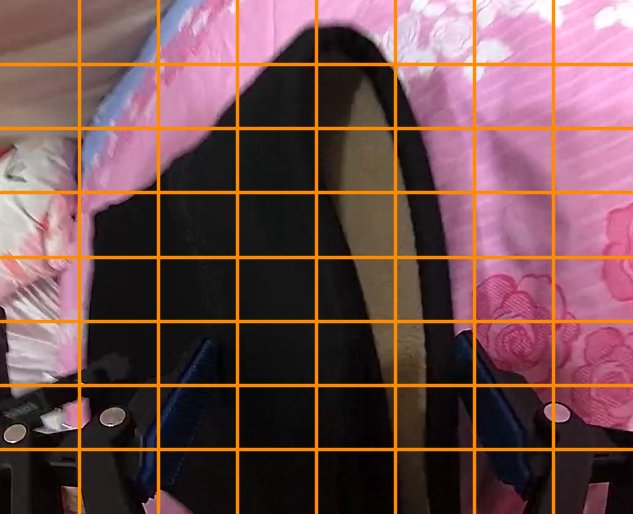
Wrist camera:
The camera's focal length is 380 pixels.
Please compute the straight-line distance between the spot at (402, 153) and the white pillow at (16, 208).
0.877 m
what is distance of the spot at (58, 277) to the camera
0.840 m
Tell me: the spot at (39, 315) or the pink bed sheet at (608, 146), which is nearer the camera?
the pink bed sheet at (608, 146)
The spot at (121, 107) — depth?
0.557 m
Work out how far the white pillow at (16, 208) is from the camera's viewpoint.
0.638 m
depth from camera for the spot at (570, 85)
0.103 m
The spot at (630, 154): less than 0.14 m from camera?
yes
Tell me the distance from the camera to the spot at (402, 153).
0.114 m
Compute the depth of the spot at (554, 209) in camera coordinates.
0.106 m
